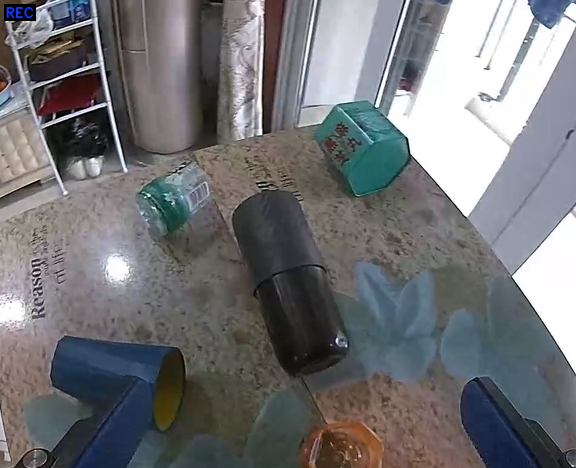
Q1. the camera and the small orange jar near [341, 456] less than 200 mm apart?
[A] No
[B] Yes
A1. [A] No

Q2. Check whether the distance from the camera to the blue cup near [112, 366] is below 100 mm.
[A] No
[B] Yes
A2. [A] No

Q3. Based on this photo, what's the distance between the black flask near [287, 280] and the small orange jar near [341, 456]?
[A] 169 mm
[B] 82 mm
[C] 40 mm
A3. [A] 169 mm

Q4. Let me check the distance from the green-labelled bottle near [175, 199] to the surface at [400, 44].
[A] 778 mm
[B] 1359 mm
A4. [A] 778 mm

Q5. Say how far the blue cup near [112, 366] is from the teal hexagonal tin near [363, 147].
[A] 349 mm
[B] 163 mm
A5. [A] 349 mm

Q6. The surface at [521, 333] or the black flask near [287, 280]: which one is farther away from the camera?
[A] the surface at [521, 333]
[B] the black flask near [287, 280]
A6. [A] the surface at [521, 333]

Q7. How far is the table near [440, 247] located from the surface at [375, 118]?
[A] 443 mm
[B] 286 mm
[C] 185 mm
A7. [C] 185 mm

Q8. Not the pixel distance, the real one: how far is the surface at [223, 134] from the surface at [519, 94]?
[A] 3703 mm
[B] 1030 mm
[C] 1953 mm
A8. [C] 1953 mm

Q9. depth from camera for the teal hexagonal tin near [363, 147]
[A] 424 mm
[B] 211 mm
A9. [A] 424 mm

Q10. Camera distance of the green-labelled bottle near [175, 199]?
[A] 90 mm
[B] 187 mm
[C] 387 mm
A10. [C] 387 mm

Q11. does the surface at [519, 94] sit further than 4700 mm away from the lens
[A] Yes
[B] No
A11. [B] No

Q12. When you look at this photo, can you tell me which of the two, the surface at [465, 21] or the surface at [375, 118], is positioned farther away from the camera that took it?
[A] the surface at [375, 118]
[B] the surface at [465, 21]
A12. [B] the surface at [465, 21]

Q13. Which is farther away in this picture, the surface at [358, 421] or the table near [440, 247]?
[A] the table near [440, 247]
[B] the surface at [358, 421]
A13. [A] the table near [440, 247]

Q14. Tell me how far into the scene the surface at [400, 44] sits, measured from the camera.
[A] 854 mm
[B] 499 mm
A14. [A] 854 mm

